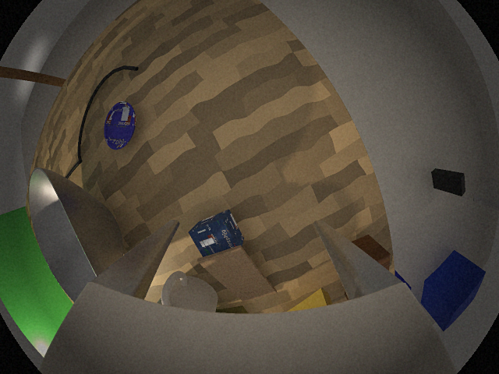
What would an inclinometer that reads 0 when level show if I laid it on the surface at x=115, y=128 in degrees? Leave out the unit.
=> 2
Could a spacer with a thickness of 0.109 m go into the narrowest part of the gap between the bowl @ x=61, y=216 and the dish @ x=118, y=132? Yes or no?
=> no
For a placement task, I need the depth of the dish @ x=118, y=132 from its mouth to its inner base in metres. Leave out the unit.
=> 0.009
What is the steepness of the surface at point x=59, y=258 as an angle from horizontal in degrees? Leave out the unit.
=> 62
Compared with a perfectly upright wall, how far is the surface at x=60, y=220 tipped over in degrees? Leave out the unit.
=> 36
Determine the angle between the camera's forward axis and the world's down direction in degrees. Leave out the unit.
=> 12
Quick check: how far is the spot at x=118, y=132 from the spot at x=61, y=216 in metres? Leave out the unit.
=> 0.209
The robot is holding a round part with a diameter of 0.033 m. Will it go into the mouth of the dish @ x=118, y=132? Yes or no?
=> yes
